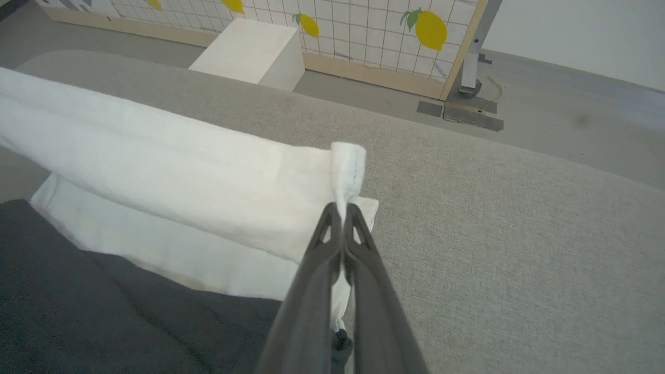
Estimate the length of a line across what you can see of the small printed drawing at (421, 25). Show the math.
Real size ≈ 12.3 cm
Edges: (402, 16), (446, 38)
Apparent size = √((446 - 402)² + (38 - 16)²) = 49 px
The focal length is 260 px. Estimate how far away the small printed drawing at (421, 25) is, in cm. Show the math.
Distance from the camera = focal length · real size / apparent size = 260 · 12.3 / 49 = 65.3 cm
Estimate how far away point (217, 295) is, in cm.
19.0
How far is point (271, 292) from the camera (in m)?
0.195
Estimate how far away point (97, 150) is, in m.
0.147
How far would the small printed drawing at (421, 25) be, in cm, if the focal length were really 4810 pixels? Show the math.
Distance from the camera = focal length · real size / apparent size = 4810 · 12.3 / 49 = 1207.4 cm
